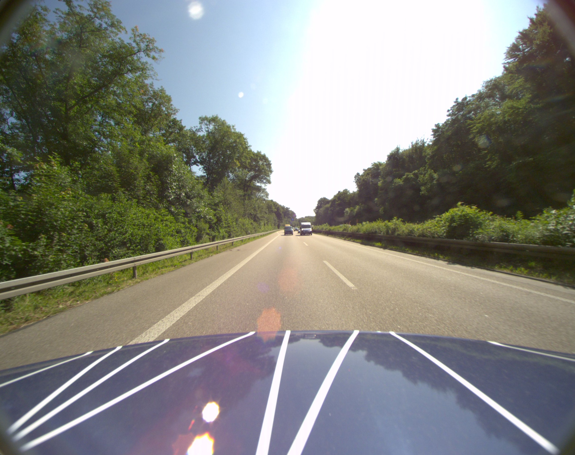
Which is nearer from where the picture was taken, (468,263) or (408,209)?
(468,263)

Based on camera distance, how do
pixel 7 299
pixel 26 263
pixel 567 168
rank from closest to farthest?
pixel 7 299
pixel 26 263
pixel 567 168

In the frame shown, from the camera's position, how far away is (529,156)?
18.0m

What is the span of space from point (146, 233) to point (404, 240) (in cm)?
1399

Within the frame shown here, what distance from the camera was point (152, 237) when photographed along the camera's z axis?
10279 mm

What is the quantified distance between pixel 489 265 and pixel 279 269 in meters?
7.17

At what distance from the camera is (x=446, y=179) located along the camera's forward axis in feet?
91.1

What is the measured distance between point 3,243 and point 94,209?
9.70 feet

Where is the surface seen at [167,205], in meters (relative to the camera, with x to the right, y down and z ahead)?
(-8.15, -1.62, 13.56)

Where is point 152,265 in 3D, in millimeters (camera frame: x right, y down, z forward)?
(-5064, 1308, 7506)

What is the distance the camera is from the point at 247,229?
3346 centimetres

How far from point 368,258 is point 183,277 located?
8019mm

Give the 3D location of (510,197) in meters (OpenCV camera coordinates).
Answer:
(23.32, -3.41, 21.20)

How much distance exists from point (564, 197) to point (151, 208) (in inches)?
1287

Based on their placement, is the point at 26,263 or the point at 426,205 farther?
the point at 426,205

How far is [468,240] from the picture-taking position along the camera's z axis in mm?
7468

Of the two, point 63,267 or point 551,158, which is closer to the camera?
point 63,267

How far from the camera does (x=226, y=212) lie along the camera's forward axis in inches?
1014

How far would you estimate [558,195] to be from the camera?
18636 millimetres

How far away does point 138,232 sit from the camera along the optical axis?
9.80 m

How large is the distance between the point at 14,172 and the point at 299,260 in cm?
2919

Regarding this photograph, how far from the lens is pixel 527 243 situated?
20.2 ft

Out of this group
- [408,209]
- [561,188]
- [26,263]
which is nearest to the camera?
[26,263]
